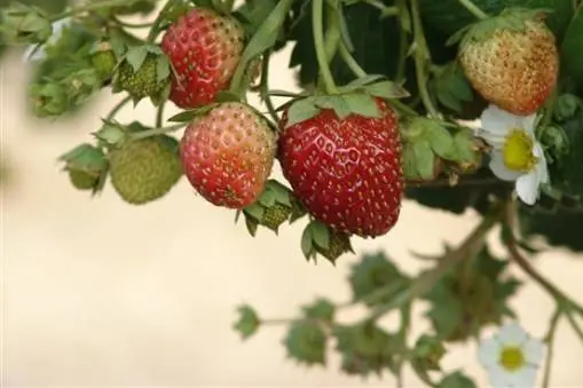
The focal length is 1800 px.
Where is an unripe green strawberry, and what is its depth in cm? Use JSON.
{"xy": [511, 61], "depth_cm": 47.3}
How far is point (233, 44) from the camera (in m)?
0.47
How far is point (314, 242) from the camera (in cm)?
47.0
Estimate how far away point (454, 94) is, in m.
0.51
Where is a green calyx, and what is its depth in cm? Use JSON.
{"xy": [346, 101], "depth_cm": 46.7}
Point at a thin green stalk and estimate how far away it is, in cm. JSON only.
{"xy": [422, 56], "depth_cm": 50.1}
